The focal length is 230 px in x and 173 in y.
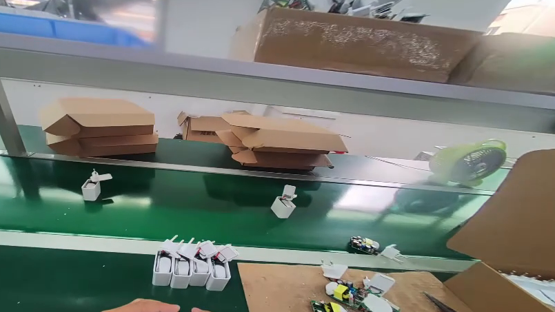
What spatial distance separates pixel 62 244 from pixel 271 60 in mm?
520

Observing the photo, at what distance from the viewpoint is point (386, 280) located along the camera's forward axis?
49.6cm

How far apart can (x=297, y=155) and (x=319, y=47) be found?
2.107 feet

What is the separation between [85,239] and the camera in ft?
1.103

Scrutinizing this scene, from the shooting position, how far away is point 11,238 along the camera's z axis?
0.263 meters

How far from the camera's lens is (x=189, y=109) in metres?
1.870

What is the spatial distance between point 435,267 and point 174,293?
600mm

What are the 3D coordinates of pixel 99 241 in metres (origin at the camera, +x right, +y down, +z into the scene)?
(-0.324, 0.217, 0.340)

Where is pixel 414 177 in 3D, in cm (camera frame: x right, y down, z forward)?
(60.0, 14.4, 140.5)

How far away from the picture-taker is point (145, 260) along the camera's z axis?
340 millimetres

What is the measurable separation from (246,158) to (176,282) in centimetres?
62.0

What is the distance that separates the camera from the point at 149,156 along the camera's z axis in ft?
2.851

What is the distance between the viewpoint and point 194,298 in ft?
1.218

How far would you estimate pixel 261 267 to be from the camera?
46.0 centimetres

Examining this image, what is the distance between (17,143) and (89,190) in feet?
1.382

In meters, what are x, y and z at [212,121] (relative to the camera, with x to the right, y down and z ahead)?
(-0.481, -0.358, 1.760)

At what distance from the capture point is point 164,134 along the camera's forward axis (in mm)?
2055
